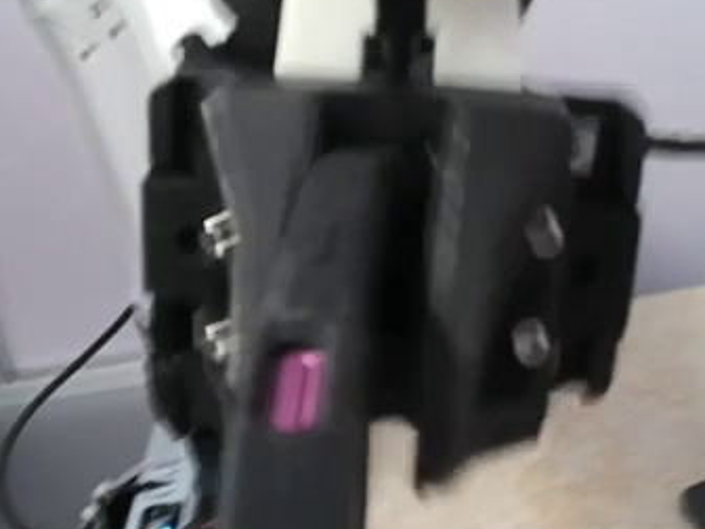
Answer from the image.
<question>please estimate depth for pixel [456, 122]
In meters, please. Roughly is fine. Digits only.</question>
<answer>0.19</answer>
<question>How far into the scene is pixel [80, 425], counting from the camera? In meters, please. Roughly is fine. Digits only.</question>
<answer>0.79</answer>
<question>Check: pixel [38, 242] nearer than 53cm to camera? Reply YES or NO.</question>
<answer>NO.</answer>
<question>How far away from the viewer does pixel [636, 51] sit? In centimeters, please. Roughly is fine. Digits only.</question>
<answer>77</answer>
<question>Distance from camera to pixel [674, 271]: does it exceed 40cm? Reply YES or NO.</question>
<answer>YES.</answer>
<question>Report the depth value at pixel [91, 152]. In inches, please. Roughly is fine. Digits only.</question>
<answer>32</answer>
